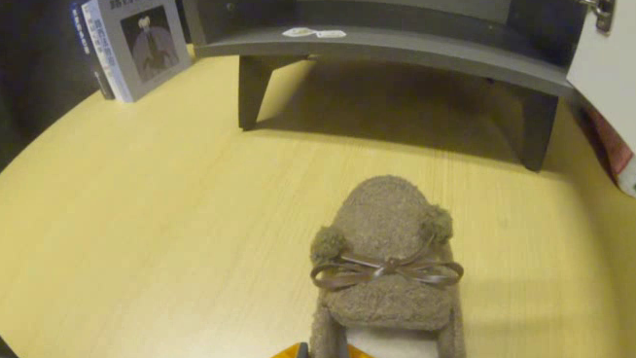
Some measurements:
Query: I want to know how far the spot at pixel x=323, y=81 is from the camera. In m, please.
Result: Approximately 0.457 meters.
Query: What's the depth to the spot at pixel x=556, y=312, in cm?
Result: It's 17.8 centimeters away.
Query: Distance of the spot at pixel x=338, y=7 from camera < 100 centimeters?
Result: Yes
